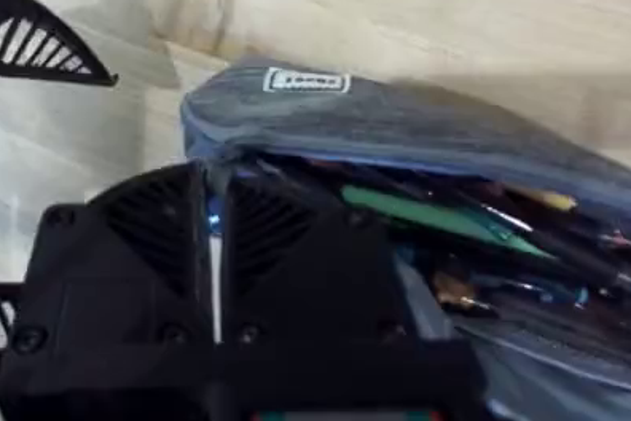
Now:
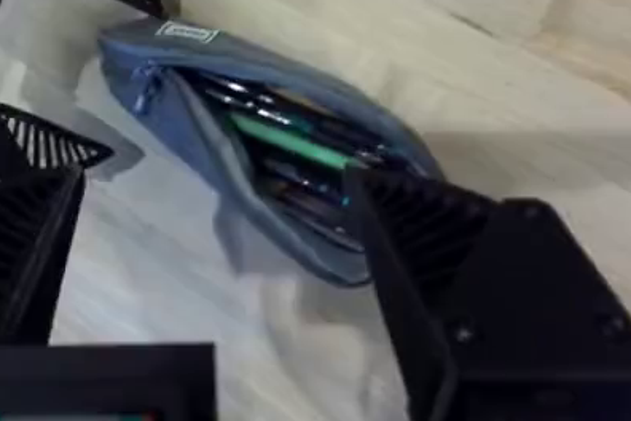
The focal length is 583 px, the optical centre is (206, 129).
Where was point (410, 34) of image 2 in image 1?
[609, 44]
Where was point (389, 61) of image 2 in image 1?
[585, 86]
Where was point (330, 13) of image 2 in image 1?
[483, 34]
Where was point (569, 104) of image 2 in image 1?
out of view
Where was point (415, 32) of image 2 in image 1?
[616, 40]
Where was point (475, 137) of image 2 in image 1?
out of view
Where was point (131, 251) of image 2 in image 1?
hidden
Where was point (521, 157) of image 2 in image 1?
out of view
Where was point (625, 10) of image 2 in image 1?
out of view
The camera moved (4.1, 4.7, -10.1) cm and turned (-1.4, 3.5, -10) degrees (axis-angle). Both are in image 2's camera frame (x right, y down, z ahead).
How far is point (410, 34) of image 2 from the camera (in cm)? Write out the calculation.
Same point in image 1: (609, 44)
Lens distortion: small
Corrected for the turn = (609, 44) rotated by (1.4, -3.5, 10) degrees = (569, 99)
Disparity in x = 569 - 410 = 159 px
Pixels from centre = 569 - 206 = 363 px
Depth = (focal length · move right - pixels from centre · move ahead) / disparity = (583 · 4.1 - 363 · (-10.1)) / 159 = (2390.3 - (-3666.3)) / 159 = 6056.6 / 159 = 38.1 cm
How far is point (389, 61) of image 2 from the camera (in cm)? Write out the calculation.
Same point in image 1: (585, 86)
Lens distortion: small
Corrected for the turn = (585, 86) rotated by (1.4, -3.5, 10) degrees = (539, 135)
Disparity in x = 539 - 389 = 150 px
Pixels from centre = 539 - 206 = 333 px
Depth = (focal length · move right - pixels from centre · move ahead) / disparity = (583 · 4.1 - 333 · (-10.1)) / 150 = (2390.3 - (-3363.3)) / 150 = 5753.6 / 150 = 38.4 cm
